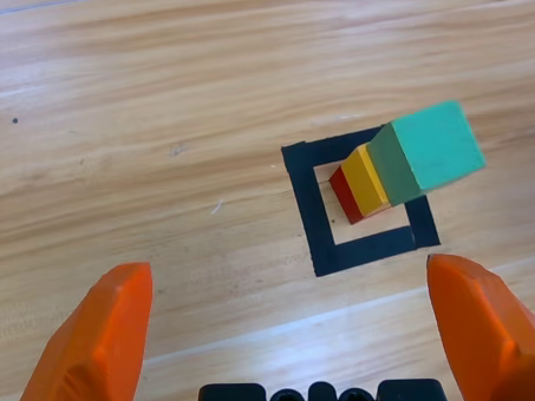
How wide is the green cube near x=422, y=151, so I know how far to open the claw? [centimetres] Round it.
5 cm
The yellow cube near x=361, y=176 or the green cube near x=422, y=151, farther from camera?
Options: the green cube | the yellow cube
the yellow cube
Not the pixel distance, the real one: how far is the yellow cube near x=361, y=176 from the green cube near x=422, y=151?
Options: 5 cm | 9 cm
5 cm
